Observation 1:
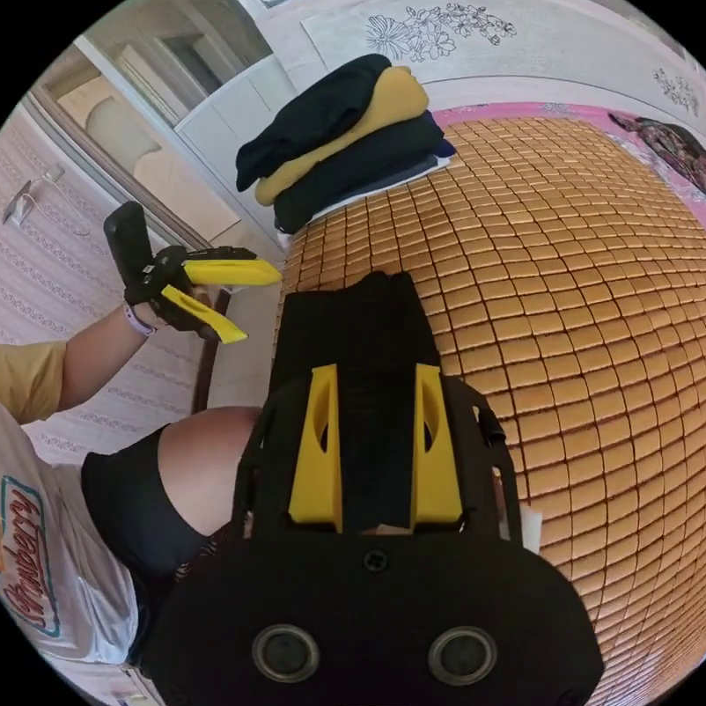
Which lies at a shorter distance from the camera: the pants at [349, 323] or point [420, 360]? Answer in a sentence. Of the two, the pants at [349, 323] and point [420, 360], the one nearest the camera is point [420, 360].
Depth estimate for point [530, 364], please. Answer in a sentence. The distance between the lens and point [530, 364] is 229 mm.
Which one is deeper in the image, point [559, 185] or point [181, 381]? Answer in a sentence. In terms of distance to the camera, between point [181, 381] and point [559, 185] the larger belongs to point [181, 381].
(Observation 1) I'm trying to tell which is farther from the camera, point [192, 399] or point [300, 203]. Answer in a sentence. As for point [192, 399] and point [300, 203], the farther away is point [192, 399].
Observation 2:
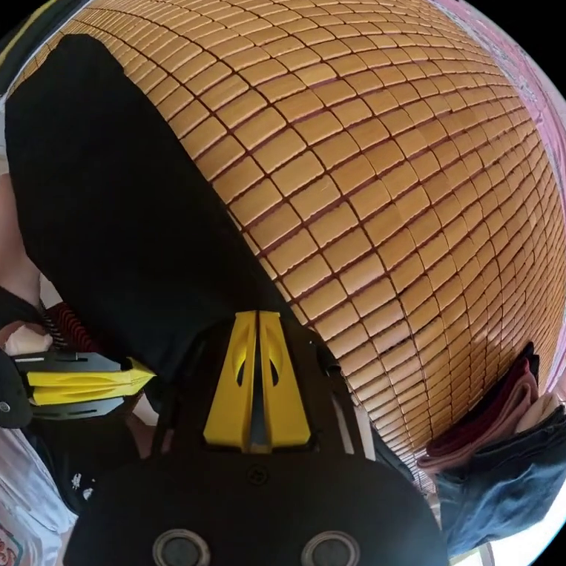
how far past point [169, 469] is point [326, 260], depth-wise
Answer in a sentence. Relative to the camera, point [326, 260] is deeper than point [169, 469] by 164 mm.
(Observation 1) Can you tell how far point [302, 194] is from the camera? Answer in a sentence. Point [302, 194] sits 452 mm from the camera.
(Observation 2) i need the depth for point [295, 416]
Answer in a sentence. The distance between the camera and point [295, 416] comes out to 60 mm.
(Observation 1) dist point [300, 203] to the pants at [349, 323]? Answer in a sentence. A straight line from point [300, 203] to the pants at [349, 323] would be 319 mm long.
